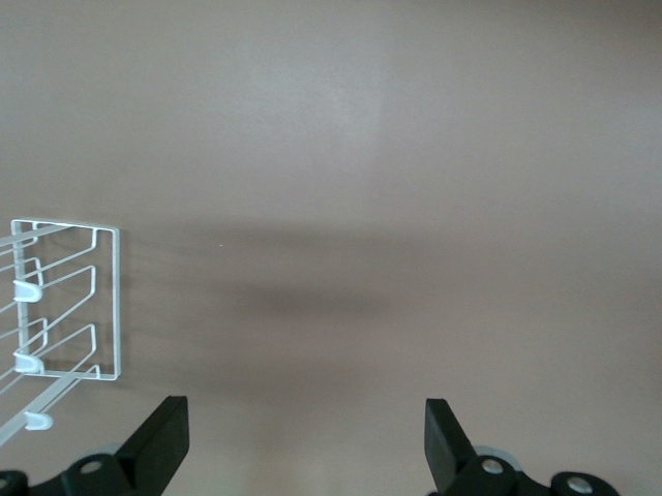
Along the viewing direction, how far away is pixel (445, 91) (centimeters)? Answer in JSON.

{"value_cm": 52.0}

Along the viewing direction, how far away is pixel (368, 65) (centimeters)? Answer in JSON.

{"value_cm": 50.9}

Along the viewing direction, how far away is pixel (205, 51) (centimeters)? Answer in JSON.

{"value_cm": 49.8}

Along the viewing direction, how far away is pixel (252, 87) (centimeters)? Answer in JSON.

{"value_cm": 51.0}

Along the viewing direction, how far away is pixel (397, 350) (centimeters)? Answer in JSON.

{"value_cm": 60.6}

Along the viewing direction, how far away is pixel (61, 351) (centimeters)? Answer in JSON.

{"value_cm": 58.5}

